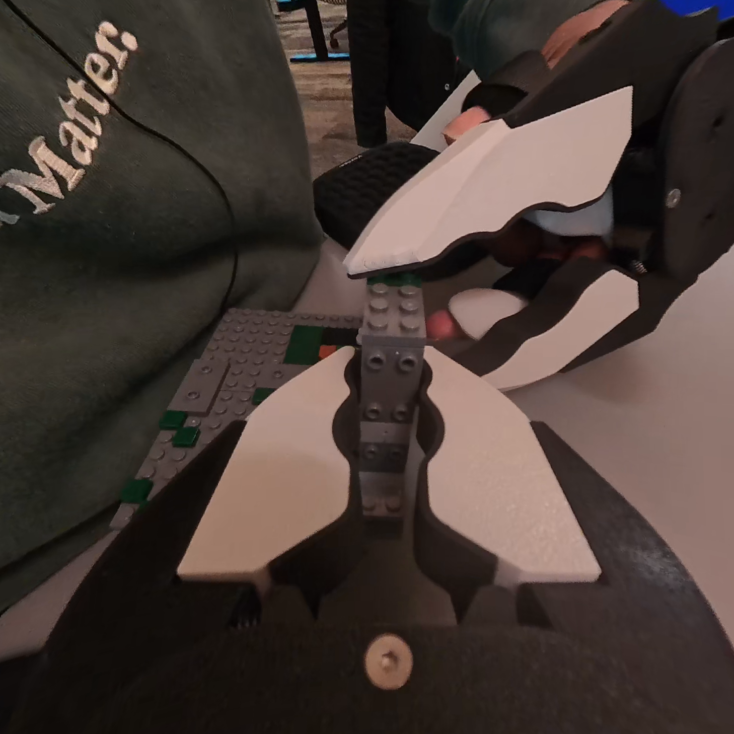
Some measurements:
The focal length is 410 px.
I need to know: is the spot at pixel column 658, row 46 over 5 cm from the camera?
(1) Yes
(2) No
1
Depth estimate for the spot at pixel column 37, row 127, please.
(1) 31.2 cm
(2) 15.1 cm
2
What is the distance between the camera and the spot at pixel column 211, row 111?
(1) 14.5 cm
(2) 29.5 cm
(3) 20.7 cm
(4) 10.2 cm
3
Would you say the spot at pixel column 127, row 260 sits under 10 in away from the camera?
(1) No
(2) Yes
2
